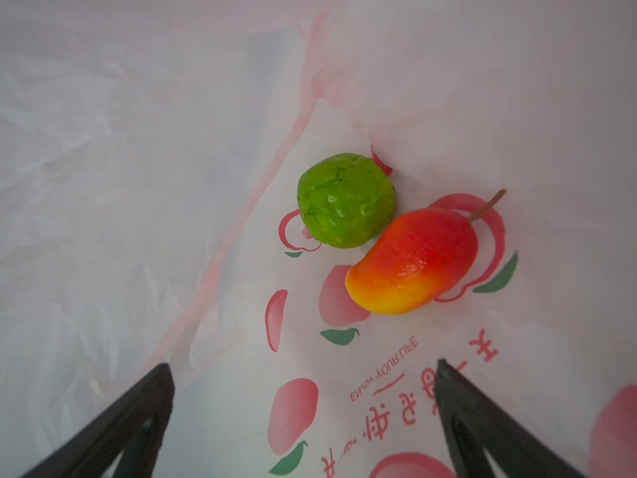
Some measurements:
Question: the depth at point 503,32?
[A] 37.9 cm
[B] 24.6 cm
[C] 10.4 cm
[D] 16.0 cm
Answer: [D]

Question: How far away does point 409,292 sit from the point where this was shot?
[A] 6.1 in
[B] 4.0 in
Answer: [A]

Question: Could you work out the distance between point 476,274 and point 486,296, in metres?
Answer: 0.012 m

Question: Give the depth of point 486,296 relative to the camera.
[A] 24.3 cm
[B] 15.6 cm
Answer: [B]

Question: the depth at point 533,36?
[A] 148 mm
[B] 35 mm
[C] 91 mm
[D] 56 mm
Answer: [A]

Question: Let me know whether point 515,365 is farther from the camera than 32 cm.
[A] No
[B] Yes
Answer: [A]

